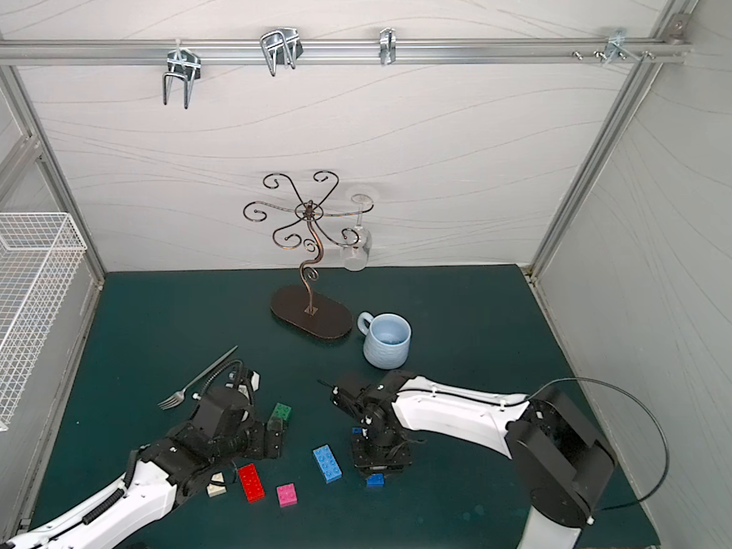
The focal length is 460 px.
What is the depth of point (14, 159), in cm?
87.8
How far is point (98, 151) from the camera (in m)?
1.009
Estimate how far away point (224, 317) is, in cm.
115.2
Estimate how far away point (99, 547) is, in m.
0.485
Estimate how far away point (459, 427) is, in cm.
57.6
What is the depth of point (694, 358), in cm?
78.6
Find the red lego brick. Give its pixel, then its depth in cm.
(254, 491), 85.0 cm
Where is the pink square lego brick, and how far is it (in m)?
(286, 494), 0.850 m
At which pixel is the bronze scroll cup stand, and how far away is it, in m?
(303, 312), 1.130 m
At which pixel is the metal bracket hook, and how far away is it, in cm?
(616, 46), 78.5 cm
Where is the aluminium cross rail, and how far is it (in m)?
(259, 50), 0.685 m
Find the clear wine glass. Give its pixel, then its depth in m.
(353, 246), 1.005 m
